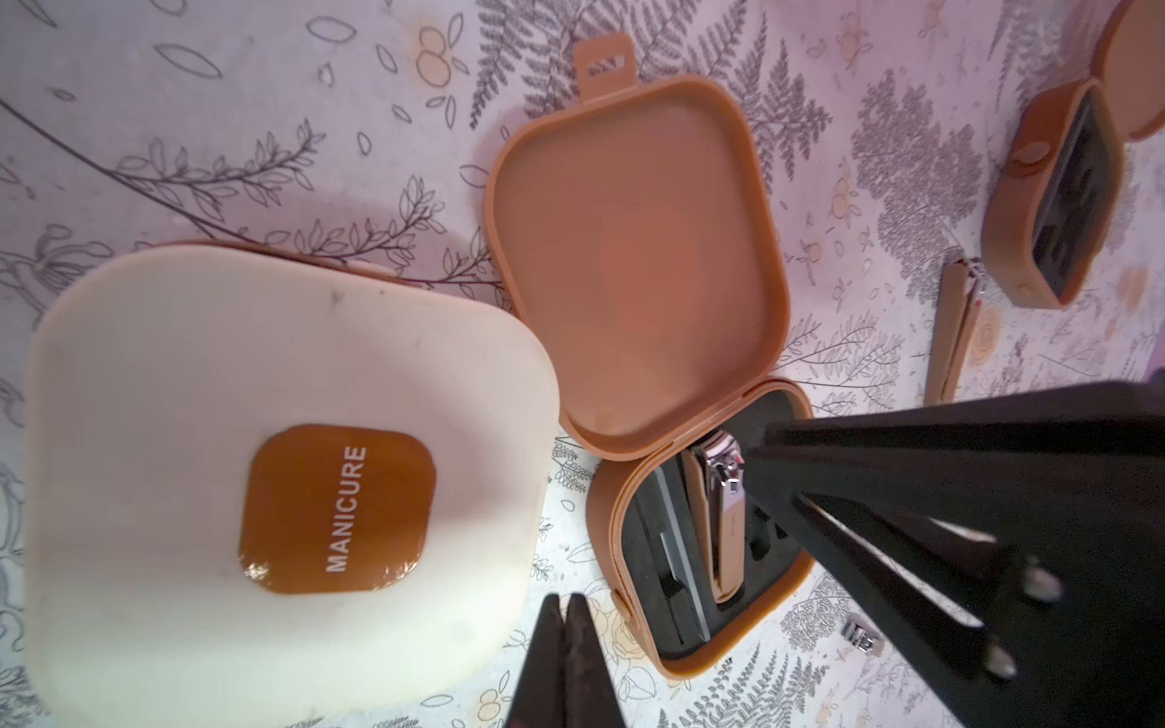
Input: Tell me how wide the longer brown-handled clipper located at (713, 463) is. Measure in cm. Leave out the unit.
Output: 2.1
Input: What depth does the camera see the longer brown-handled clipper located at (713, 463) at? Measure in cm. Leave out the unit.
Output: 15.6
Input: Tell me the distance between the brown case located at (628, 221) and the longer brown-handled clipper located at (713, 463). Measure in cm. Leave out the unit.
Output: 9.0
